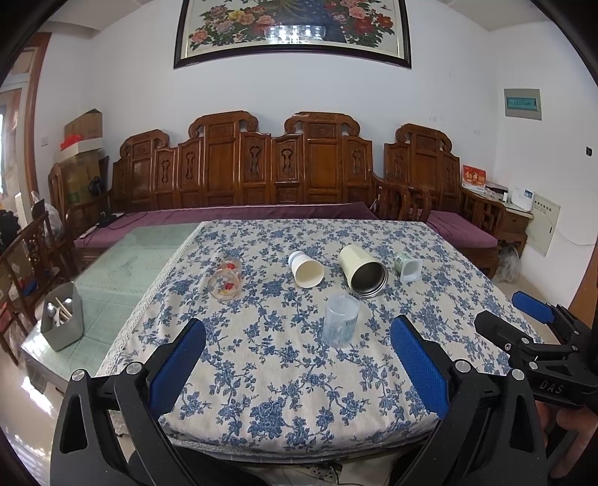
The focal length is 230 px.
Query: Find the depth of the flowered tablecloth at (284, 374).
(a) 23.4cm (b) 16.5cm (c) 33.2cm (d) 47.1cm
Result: (c) 33.2cm
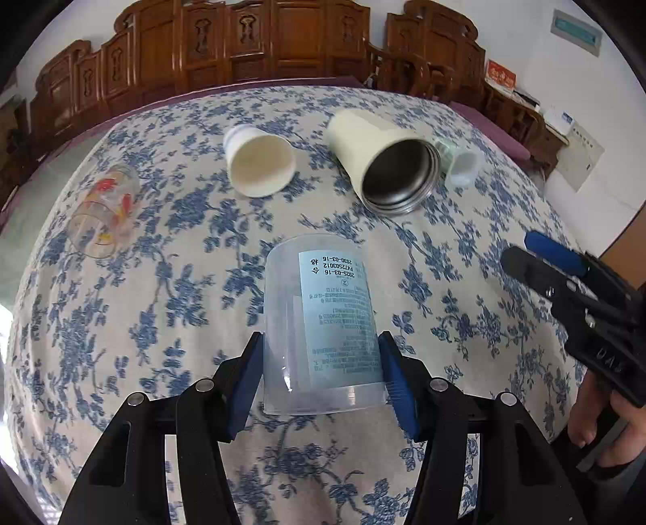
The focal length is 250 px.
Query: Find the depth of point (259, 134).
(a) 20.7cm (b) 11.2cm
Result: (a) 20.7cm
